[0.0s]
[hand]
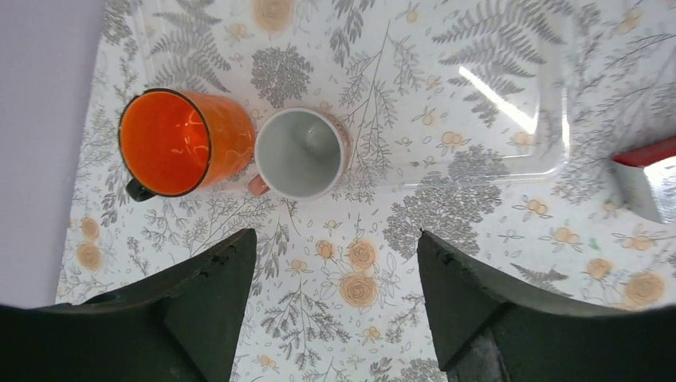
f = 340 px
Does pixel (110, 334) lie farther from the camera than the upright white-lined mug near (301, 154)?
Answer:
no
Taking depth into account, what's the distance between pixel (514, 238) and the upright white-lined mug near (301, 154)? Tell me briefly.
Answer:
Around 21.2 cm.
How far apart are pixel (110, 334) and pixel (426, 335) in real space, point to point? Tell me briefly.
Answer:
Around 35.0 cm, point to point.
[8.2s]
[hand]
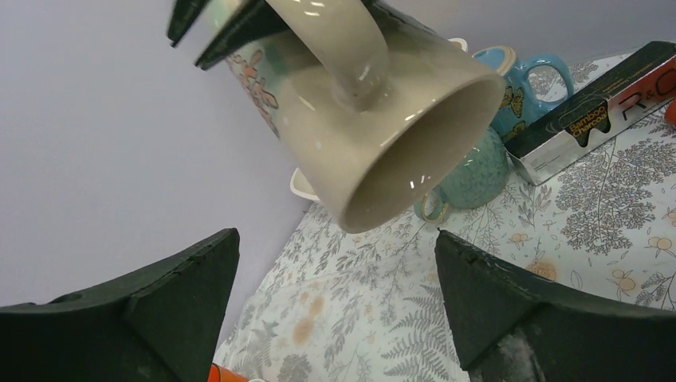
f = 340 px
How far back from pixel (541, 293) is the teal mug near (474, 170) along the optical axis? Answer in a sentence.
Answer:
My estimate is 31.6 cm.
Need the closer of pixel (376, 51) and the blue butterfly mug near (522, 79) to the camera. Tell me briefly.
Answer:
Pixel (376, 51), by the look of it.
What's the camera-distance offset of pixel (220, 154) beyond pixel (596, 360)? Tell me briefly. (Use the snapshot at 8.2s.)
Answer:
by 54.9 cm
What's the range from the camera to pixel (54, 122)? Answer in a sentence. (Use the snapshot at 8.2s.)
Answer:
I'd say 46.3 cm.
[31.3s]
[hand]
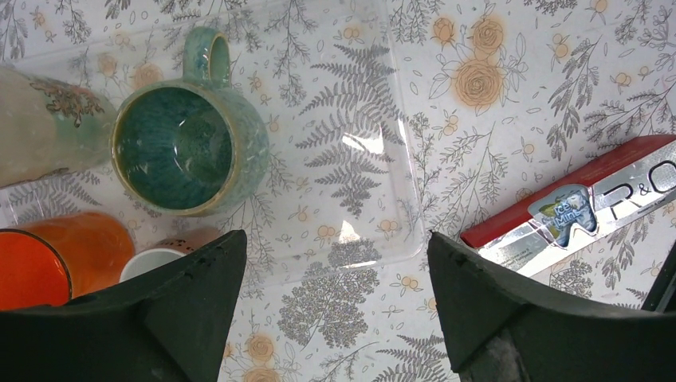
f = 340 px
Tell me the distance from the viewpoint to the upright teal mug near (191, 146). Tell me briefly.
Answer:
About 31.1 cm.
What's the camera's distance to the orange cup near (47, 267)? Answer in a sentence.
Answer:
The camera is 25.6 cm from the orange cup near (47, 267).
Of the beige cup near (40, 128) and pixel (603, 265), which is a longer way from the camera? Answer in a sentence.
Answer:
My answer is pixel (603, 265).
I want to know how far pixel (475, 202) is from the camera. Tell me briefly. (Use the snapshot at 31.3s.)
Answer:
Approximately 32.6 cm.
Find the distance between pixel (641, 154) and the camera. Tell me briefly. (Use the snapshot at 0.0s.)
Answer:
Maybe 25.5 cm.
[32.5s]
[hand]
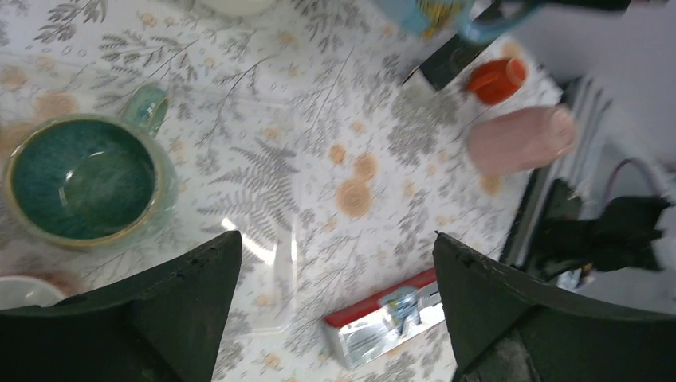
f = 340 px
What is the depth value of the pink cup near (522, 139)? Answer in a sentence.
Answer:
It's roughly 42.0 cm from the lens.
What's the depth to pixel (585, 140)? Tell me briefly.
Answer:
About 59.0 cm.
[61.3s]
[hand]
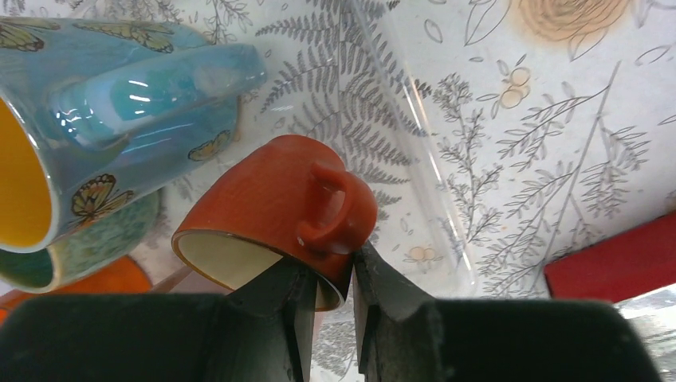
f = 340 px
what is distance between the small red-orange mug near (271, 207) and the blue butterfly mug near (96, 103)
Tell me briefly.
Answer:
Looks like 6.4 cm.
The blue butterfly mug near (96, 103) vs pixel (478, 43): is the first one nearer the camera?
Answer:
yes
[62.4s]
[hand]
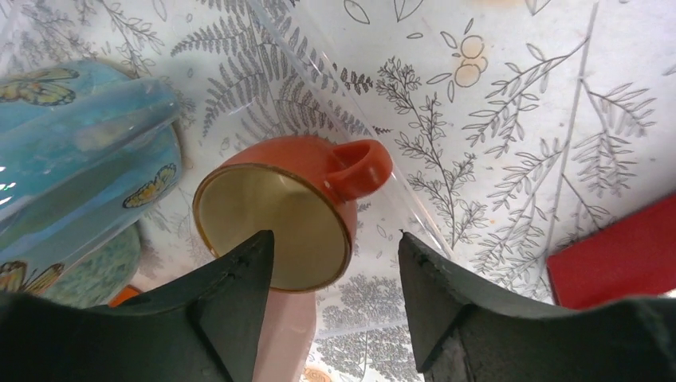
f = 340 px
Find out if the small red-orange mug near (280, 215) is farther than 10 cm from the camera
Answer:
yes
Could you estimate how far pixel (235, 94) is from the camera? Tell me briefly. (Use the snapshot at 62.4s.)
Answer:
16.9 cm from the camera.
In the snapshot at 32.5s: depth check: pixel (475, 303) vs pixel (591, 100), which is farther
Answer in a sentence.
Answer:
Pixel (591, 100), it's more distant.
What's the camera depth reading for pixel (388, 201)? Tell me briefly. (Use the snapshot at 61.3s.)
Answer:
Approximately 21.0 cm.
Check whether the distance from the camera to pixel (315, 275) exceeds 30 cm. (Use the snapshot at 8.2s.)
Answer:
yes
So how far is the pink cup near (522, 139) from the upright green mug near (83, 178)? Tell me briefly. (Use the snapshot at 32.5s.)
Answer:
Best guess: 47.0 cm.
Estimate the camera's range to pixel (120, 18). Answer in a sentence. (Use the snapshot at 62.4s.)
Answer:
Its depth is about 16.3 cm.
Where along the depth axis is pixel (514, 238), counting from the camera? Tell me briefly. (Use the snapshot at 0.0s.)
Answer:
About 31.4 cm from the camera.
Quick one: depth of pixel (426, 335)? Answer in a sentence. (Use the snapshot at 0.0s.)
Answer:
Its depth is about 35.7 cm.
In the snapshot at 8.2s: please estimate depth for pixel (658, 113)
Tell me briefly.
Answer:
Approximately 36.8 cm.
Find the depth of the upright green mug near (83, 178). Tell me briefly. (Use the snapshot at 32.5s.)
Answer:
Roughly 29.7 cm from the viewpoint.
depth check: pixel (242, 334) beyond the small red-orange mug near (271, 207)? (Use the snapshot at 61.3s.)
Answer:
no
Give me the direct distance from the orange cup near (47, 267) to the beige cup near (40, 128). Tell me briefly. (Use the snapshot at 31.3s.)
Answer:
About 10.6 cm, straight-line.
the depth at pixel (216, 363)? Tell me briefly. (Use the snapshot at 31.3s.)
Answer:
Roughly 11.5 cm from the viewpoint.
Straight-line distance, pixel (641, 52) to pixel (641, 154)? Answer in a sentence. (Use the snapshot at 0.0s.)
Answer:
It comes to 7.8 cm.
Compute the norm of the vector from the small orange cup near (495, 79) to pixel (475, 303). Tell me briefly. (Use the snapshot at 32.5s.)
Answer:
Roughly 45.2 cm.
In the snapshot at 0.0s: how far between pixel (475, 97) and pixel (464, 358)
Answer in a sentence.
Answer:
The distance is about 25.4 cm.
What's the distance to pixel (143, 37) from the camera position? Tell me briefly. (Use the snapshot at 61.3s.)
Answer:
15.5 cm from the camera.
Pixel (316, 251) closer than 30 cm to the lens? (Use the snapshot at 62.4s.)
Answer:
yes
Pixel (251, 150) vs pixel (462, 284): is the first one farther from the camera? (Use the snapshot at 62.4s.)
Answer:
yes
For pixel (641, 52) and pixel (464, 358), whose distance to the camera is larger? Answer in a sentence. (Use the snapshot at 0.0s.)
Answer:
I think pixel (641, 52).
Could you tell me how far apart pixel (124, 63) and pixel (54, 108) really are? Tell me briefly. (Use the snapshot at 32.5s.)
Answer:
~7.3 cm
